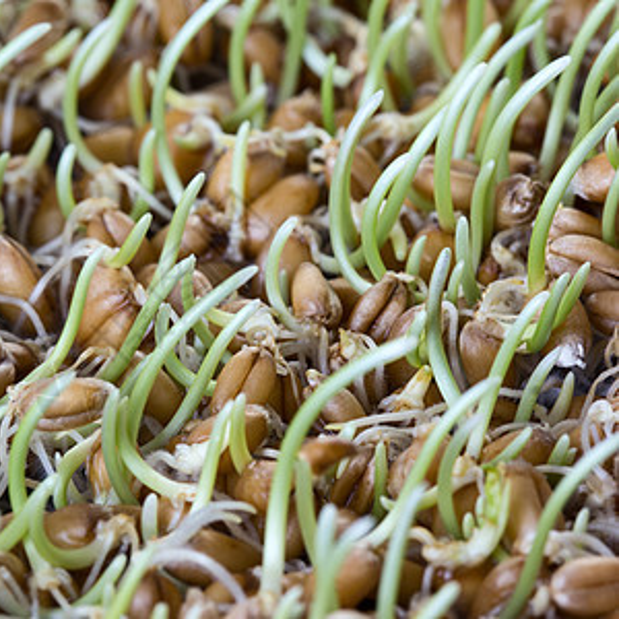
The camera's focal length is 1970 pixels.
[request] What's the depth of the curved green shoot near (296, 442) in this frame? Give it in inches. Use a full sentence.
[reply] Along the camera's viewing axis, the curved green shoot near (296, 442) is 3.7 inches out.
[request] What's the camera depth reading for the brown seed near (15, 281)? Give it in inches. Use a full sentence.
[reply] Relative to the camera, the brown seed near (15, 281) sits at a depth of 4.5 inches.
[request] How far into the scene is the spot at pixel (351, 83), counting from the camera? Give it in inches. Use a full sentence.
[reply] From where the picture was taken, the spot at pixel (351, 83) is about 5.2 inches away.
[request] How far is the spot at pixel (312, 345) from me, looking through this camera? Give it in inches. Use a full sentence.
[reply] The spot at pixel (312, 345) is at a depth of 4.4 inches.
